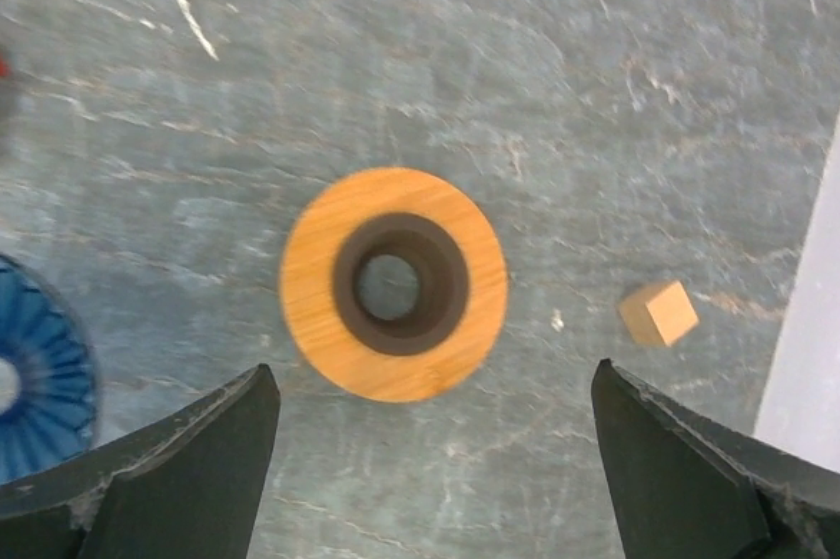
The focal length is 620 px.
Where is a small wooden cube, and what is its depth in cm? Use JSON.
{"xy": [656, 310], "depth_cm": 30.9}
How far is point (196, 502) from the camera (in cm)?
9.9
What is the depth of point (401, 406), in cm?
28.6
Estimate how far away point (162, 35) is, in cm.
25.5
